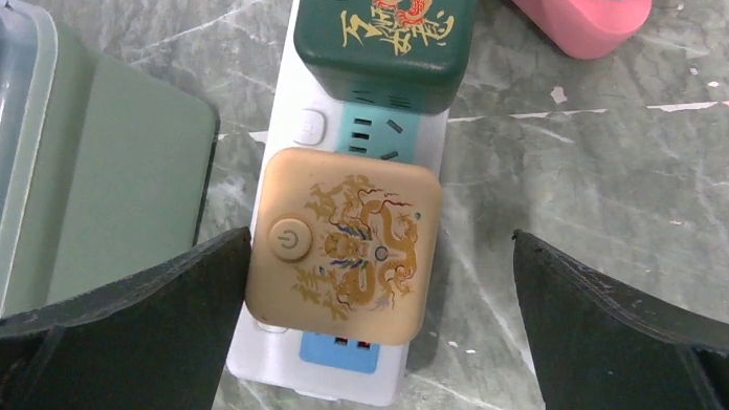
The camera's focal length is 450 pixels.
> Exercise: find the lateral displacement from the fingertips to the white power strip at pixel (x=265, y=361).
0.057 meters left
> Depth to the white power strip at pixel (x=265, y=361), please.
About 0.213 meters
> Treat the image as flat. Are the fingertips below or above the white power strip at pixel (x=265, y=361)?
Above
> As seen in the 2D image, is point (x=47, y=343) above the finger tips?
No
